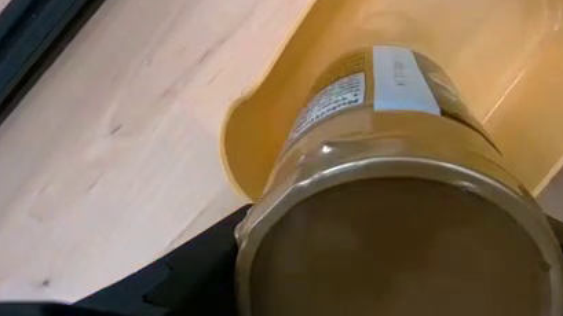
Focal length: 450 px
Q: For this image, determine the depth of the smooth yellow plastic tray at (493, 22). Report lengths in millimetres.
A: 184 mm
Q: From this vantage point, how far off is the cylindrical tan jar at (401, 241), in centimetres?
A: 7.1 cm
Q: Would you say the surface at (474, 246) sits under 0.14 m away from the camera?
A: yes
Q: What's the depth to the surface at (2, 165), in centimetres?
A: 23.0 cm
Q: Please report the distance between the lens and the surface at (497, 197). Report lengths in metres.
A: 0.065 m
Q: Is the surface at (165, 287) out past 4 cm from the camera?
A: yes
